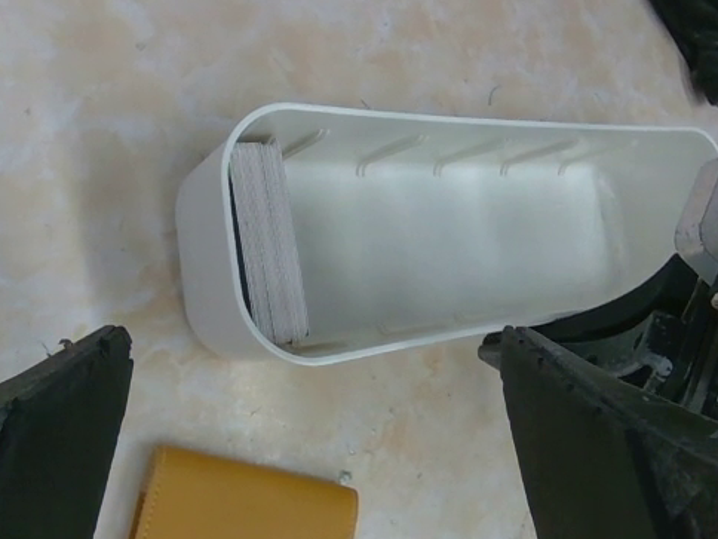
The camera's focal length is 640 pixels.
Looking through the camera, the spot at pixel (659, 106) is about 528 mm away.
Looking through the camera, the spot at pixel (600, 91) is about 489 mm away.
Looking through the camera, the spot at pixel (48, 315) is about 264 mm away.
